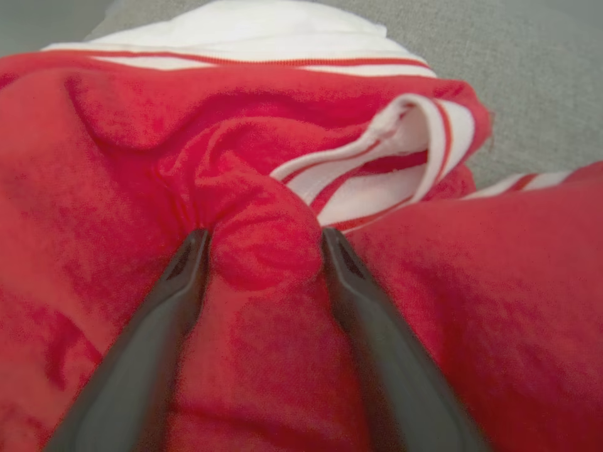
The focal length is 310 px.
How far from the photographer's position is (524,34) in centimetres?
13.7

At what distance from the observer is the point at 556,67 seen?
0.427ft

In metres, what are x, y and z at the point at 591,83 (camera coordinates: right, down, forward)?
(0.118, -0.058, 0.128)

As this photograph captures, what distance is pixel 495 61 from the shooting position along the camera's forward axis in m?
0.129

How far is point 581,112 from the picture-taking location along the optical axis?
0.121 metres

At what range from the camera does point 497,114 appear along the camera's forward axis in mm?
119

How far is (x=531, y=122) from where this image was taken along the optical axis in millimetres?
118

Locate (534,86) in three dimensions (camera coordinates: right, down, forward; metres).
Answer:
(0.092, -0.055, 0.125)

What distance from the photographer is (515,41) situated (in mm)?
135

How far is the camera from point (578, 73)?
0.425ft

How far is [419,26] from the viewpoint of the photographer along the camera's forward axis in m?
0.135

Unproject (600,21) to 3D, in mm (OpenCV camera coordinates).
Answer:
(144, -99, 148)
